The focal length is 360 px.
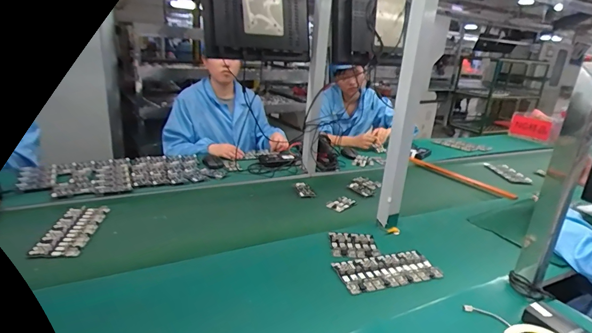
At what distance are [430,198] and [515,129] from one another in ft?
4.901

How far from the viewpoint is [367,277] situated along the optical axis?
2.450 ft

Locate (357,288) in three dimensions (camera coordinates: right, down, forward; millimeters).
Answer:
(122, 244, 711)

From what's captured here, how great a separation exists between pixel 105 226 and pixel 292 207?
49.0cm

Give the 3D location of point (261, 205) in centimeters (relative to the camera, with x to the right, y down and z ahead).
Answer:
(-10.2, 11.3, 103.4)

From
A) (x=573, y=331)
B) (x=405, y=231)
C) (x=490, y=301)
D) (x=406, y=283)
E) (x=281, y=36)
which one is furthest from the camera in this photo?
(x=281, y=36)

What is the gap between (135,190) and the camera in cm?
106.6

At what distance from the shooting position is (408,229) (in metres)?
0.958

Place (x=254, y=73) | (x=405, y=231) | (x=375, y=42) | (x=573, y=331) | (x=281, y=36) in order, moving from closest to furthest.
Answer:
(x=573, y=331), (x=405, y=231), (x=281, y=36), (x=375, y=42), (x=254, y=73)

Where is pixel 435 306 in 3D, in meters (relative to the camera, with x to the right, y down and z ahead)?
(0.254, 0.255, 0.648)

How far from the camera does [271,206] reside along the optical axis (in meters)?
1.031

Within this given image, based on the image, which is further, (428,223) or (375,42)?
(375,42)

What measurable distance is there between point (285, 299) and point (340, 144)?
93.4 centimetres

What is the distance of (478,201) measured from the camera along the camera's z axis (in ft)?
3.854

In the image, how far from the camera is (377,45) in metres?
1.303

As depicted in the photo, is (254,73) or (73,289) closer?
(73,289)

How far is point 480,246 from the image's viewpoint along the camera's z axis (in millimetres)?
935

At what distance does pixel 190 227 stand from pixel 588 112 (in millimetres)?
860

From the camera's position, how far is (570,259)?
0.846 m

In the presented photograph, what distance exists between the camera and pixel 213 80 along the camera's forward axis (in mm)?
1610

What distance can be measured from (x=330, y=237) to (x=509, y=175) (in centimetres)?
101.4

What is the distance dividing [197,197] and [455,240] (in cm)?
74.0

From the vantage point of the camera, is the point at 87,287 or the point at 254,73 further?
the point at 254,73
